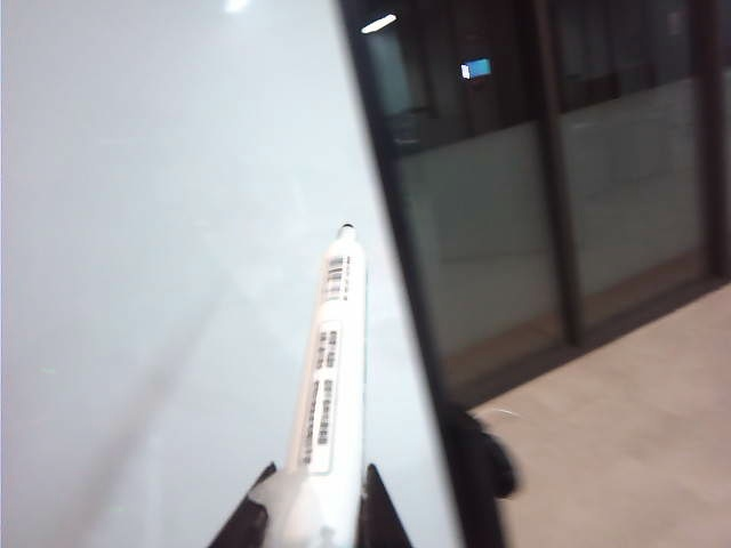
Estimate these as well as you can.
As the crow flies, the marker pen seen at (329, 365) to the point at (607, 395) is 2.5 meters.
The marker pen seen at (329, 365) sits 0.1 meters from the camera.
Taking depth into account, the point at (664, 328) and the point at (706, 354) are 0.3 meters apart.
